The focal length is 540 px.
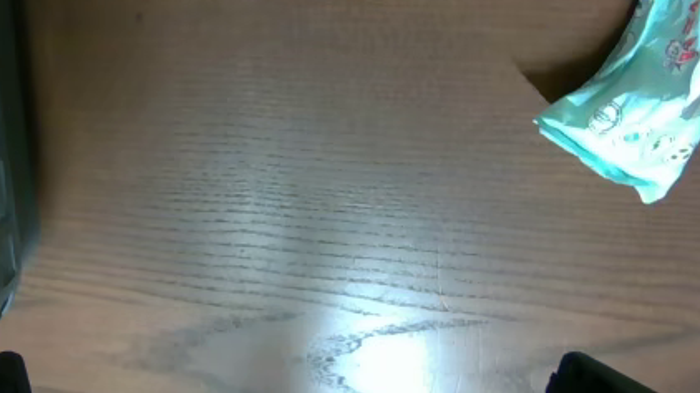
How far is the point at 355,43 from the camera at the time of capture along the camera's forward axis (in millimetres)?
258

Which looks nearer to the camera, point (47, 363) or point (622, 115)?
point (622, 115)

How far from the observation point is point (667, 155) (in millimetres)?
244

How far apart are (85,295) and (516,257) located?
24.3 centimetres

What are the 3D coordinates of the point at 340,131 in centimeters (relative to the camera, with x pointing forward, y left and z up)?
(27.2, 0.5, 3.2)

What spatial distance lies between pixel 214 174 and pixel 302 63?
0.073 meters

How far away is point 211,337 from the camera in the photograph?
0.309m

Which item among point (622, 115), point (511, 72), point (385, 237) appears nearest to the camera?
point (622, 115)

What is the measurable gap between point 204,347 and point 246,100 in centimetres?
14.9

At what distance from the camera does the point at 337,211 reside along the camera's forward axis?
0.936ft

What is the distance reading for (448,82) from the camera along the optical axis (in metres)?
0.265

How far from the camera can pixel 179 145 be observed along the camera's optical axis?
0.891 ft

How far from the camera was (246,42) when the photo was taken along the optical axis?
0.841 feet

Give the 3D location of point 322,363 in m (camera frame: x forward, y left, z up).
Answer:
(0.315, 0.017, -0.098)

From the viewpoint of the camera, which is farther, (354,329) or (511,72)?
(354,329)

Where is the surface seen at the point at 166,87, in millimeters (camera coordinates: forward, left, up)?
(262, 92, 55)

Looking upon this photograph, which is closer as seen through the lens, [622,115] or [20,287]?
[622,115]

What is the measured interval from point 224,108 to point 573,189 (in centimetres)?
18.0

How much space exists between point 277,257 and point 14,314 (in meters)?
0.167

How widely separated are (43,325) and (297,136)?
194 millimetres

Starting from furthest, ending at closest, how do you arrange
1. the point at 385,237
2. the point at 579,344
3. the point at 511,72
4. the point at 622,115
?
the point at 579,344, the point at 385,237, the point at 511,72, the point at 622,115

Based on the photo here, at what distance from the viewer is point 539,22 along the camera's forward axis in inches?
10.14

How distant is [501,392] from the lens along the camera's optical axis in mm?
323
